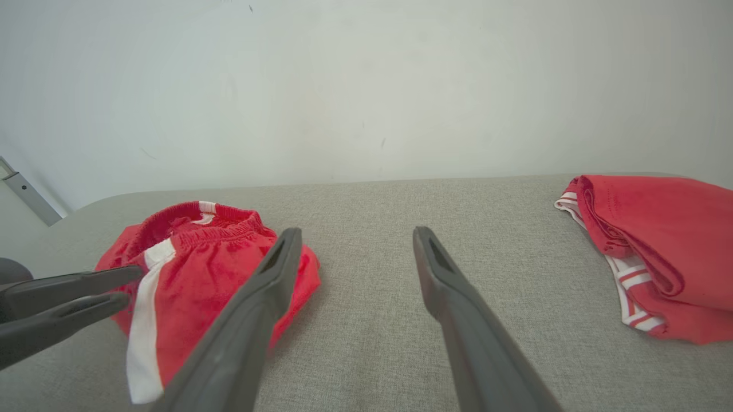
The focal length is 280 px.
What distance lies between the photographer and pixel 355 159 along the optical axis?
1.734 ft

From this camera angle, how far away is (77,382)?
200mm

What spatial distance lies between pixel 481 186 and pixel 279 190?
27.7 centimetres

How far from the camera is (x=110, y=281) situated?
168mm

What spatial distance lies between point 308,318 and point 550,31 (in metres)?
0.451

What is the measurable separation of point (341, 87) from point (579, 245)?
0.385m

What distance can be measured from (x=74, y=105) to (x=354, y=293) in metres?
0.772

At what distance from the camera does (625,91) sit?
38.1cm

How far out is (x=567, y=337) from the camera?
0.177m

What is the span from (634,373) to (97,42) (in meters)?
0.827

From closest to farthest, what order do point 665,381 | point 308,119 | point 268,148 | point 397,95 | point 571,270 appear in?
point 665,381, point 571,270, point 397,95, point 308,119, point 268,148

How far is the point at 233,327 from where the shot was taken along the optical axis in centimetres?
6.4

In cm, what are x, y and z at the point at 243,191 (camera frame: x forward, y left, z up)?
(42.5, 18.5, 1.9)

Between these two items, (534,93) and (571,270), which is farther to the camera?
(534,93)

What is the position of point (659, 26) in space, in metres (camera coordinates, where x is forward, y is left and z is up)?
(0.331, -0.375, 0.226)

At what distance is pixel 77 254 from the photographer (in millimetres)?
340

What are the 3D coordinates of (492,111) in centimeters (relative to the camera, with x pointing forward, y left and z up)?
(43.3, -19.8, 14.3)

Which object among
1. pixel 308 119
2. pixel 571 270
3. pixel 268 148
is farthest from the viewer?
pixel 268 148

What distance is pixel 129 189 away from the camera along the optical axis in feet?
2.309

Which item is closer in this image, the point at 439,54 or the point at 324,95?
the point at 439,54

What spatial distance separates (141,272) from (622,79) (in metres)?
0.579

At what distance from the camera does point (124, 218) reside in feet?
1.314

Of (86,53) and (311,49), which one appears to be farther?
(86,53)
